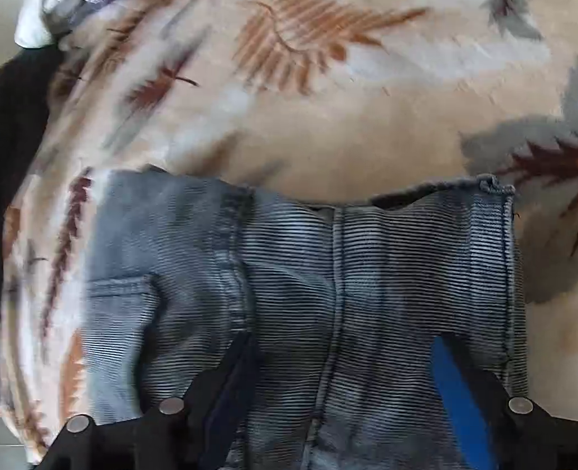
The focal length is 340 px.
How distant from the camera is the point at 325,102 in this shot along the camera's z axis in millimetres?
194

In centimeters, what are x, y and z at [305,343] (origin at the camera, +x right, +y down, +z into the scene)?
(0.5, 4.1, 12.5)

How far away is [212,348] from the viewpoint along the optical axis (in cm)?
13.2

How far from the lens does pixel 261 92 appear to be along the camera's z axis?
0.227 metres

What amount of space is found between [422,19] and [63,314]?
1.303ft

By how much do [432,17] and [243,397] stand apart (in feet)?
0.760

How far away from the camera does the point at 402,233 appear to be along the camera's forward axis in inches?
4.62

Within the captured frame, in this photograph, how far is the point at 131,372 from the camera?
0.450 feet

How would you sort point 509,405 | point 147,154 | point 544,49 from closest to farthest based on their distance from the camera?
point 509,405, point 544,49, point 147,154

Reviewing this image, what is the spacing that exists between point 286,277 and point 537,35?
19.6 cm

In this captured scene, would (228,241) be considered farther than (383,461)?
Yes

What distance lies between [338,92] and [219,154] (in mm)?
89

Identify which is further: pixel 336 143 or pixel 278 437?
pixel 336 143

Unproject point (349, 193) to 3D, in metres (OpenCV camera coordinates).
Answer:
(0.030, -0.021, 0.169)

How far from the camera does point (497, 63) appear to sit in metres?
0.147

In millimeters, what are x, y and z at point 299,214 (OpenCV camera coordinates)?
(4, -8, 132)

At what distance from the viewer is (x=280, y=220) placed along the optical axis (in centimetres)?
13.4

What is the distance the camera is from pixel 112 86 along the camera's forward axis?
15.40 inches

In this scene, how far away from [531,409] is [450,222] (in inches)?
2.72

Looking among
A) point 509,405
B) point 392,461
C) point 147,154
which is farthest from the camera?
point 147,154

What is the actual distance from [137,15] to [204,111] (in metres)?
0.384

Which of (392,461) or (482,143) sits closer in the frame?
(392,461)

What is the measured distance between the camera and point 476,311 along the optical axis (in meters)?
0.101
